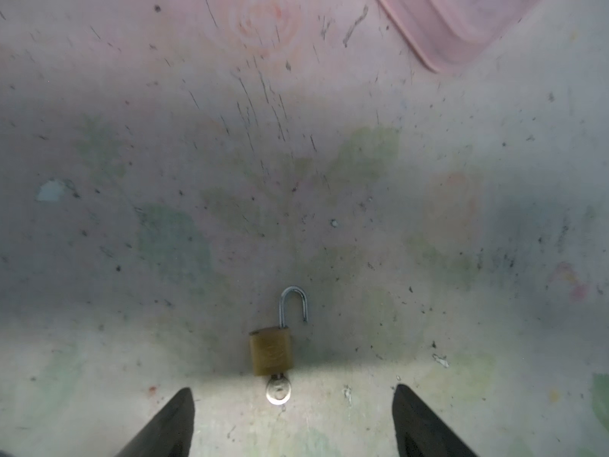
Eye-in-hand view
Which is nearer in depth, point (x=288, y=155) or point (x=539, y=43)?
Point (x=288, y=155).
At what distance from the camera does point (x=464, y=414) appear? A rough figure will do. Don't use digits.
Fifteen centimetres.
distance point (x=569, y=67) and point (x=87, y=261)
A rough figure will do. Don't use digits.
Thirty-two centimetres.
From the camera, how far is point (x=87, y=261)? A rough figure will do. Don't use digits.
Twelve centimetres.
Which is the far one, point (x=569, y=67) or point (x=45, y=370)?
Point (x=569, y=67).
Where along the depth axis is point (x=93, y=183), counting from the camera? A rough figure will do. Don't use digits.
Thirteen centimetres.
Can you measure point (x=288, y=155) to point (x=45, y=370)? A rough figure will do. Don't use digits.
Sixteen centimetres.
